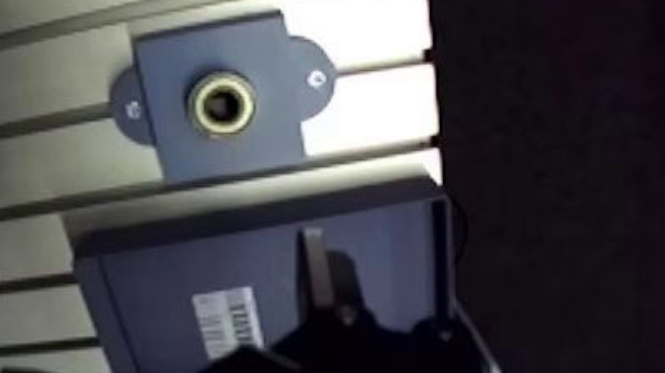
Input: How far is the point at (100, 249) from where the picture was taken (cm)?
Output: The camera is 33.2 centimeters from the point at (100, 249).
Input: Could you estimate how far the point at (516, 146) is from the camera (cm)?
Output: 143.3 centimeters or so.
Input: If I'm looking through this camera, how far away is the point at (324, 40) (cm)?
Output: The depth is 32.6 centimeters.
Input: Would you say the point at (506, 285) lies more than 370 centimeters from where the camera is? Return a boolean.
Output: false
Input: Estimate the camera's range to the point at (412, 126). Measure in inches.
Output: The camera is 13.9 inches from the point at (412, 126).
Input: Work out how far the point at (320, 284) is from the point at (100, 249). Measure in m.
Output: Roughly 0.231 meters.
